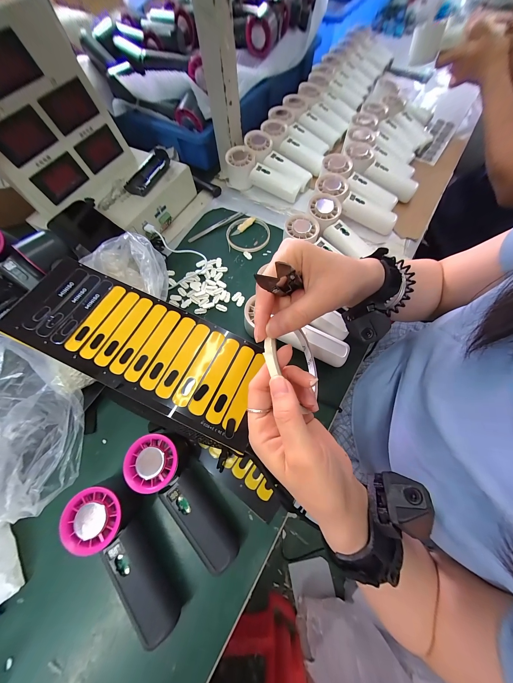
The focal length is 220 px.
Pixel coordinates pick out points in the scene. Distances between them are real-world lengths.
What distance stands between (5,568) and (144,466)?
0.178m

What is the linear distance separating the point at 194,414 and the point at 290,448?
12.3cm

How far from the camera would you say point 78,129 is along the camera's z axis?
0.362 meters

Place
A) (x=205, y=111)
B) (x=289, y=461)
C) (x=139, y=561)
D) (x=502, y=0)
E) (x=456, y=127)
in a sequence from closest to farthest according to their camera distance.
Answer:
(x=289, y=461)
(x=139, y=561)
(x=205, y=111)
(x=456, y=127)
(x=502, y=0)

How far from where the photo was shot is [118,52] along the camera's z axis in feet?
1.588

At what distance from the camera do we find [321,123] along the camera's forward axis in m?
0.499

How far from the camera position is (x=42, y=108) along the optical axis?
323mm

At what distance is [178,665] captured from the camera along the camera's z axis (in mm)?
219

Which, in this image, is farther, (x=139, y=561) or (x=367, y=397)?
(x=367, y=397)

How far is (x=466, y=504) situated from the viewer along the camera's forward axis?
6.55 inches

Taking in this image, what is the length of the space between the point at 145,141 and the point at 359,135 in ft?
1.595

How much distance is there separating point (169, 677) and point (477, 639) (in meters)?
0.279

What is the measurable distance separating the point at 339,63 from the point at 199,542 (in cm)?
107.4

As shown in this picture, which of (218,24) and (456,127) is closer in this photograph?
(218,24)

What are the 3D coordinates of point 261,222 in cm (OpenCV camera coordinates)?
(1.0, -23.7, 43.7)

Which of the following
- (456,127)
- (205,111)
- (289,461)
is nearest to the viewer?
(289,461)

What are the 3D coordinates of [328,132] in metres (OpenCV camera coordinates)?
(0.163, -0.473, 0.498)

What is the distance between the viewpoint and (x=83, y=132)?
1.209ft

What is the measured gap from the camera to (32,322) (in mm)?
251

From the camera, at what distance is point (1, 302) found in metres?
0.314

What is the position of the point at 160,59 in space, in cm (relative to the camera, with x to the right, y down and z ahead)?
(-19.5, -57.4, 44.8)

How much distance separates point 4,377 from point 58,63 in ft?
1.454

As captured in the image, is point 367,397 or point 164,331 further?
point 367,397
